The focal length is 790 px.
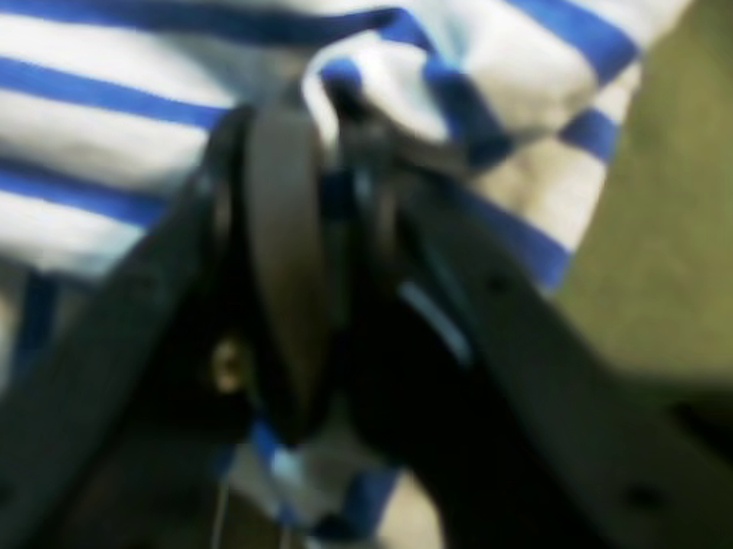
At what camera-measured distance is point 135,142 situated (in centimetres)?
11.6

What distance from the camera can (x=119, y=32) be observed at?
122mm

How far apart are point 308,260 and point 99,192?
4.2 cm

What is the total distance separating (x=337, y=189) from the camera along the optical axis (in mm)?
102

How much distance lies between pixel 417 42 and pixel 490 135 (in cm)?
1.7

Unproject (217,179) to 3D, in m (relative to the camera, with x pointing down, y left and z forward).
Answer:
(-0.012, 0.019, 0.097)

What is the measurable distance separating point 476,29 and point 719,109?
5.5cm

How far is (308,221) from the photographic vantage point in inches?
3.76

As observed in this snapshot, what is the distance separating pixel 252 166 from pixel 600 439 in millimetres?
53

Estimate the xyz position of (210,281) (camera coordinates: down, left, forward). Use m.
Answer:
(0.001, 0.018, 0.089)

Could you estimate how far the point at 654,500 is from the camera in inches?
2.37

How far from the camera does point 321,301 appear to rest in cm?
9.6

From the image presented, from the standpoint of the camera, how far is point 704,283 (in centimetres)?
13.2

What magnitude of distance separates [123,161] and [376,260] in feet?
0.152

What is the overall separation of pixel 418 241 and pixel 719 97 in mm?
77

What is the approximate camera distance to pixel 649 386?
13.1cm

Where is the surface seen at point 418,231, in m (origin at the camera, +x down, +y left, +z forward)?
(-0.005, -0.006, 0.091)

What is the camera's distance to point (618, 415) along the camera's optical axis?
68mm
